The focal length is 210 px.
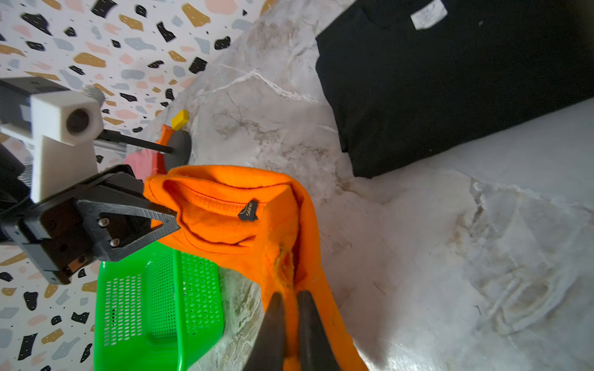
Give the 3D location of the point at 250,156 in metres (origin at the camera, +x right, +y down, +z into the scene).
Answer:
(-0.081, -0.049, 0.395)

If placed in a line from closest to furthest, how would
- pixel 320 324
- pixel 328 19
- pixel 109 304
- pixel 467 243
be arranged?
1. pixel 320 324
2. pixel 467 243
3. pixel 328 19
4. pixel 109 304

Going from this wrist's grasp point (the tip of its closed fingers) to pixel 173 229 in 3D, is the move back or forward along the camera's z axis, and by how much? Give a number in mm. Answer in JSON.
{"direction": "forward", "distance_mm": 89}

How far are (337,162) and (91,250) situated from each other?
0.275m

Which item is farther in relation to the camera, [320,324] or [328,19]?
[328,19]

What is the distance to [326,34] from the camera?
304mm

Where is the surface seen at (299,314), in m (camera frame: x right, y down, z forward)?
(0.002, 0.047, 0.079)

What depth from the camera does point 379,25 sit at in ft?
0.869

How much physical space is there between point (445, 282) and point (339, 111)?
0.211 meters

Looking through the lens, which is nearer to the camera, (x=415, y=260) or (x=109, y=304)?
(x=415, y=260)

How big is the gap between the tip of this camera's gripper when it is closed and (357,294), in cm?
19.0

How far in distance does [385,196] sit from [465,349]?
5.88 inches

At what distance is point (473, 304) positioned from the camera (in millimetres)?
192

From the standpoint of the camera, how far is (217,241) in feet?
0.560

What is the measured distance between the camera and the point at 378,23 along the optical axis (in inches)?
10.43

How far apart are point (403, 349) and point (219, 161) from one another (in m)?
0.414

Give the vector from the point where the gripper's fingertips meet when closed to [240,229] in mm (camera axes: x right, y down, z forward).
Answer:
(-41, -18, 67)

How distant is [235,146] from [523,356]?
0.446 m

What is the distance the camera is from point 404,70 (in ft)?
0.775

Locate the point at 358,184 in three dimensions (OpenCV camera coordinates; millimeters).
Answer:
(85, 0, 269)

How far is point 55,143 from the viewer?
0.157 meters

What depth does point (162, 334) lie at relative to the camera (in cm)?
48.9

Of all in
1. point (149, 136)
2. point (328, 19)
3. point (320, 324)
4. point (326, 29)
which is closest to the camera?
point (320, 324)

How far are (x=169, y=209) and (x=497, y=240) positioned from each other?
29.4 centimetres

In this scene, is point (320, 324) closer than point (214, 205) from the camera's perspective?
Yes

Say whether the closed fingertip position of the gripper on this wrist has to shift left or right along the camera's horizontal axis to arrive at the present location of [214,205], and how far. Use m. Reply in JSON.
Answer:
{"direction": "left", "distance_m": 0.063}

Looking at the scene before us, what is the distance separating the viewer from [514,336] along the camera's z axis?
0.175 m
